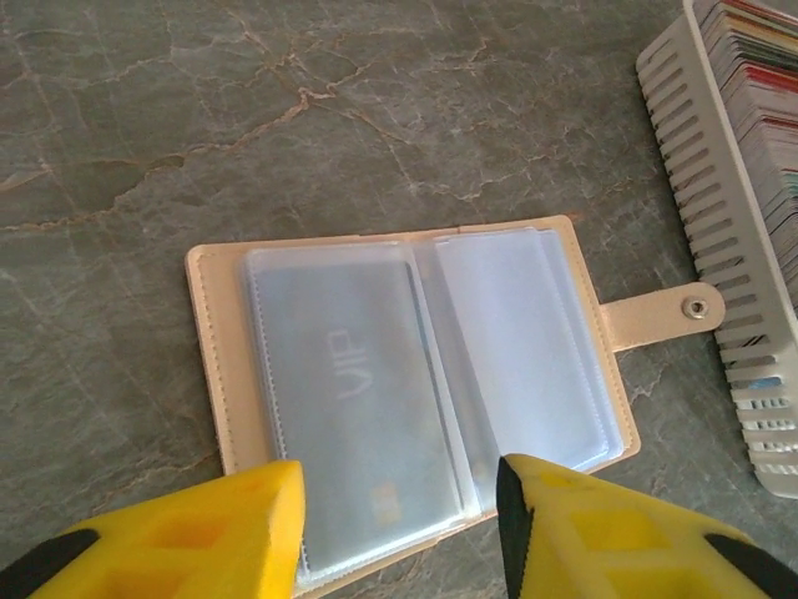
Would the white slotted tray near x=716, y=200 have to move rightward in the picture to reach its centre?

No.

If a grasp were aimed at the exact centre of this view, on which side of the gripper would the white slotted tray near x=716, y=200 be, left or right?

Right.

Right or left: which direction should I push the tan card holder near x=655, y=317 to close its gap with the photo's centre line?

Left.

